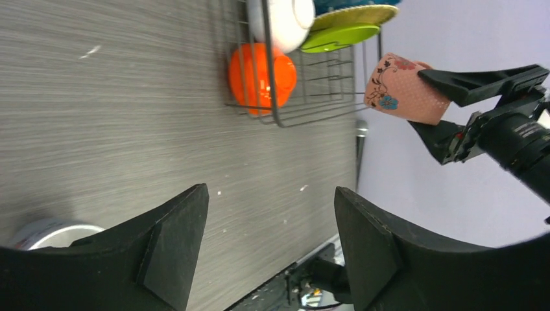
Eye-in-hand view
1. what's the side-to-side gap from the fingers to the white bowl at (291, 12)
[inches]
1.1 right
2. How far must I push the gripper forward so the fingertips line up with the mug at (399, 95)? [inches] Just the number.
8.8
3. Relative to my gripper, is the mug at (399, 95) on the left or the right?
right
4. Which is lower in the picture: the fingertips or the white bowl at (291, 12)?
The fingertips
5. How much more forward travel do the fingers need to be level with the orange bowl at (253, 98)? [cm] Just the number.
24.0
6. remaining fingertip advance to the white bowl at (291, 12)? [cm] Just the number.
34.8
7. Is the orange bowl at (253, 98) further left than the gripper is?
Yes
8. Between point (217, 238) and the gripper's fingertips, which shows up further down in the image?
Point (217, 238)
